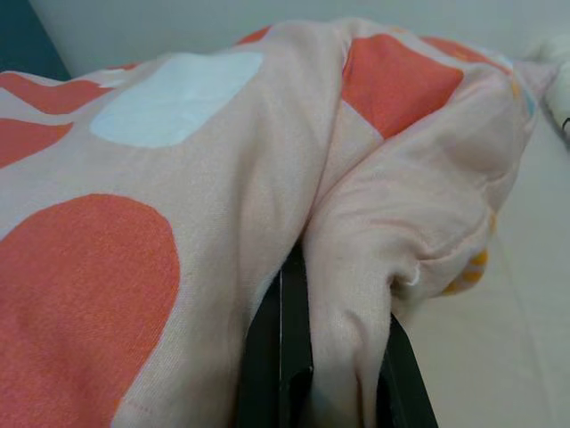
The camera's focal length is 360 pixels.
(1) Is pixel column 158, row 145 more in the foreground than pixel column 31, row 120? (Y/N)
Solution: Y
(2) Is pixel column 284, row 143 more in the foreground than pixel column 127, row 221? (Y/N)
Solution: N
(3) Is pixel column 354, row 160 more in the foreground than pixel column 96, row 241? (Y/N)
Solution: N
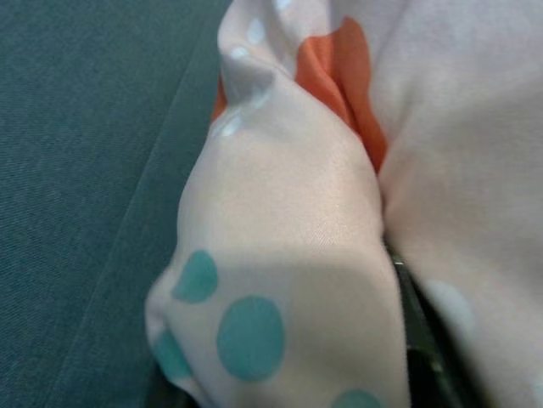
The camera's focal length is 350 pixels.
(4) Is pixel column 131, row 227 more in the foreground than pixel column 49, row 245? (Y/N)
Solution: N
